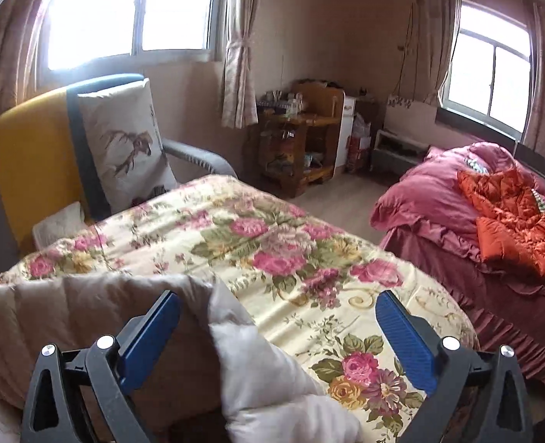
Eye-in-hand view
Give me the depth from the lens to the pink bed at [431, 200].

64.9 centimeters or so.

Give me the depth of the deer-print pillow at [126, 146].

71.6 centimeters or so.

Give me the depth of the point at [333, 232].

38.5 centimeters or so.

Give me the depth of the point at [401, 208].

67.9 centimeters or so.

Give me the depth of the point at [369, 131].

204.6 centimeters or so.

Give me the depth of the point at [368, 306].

25.5 centimeters or so.

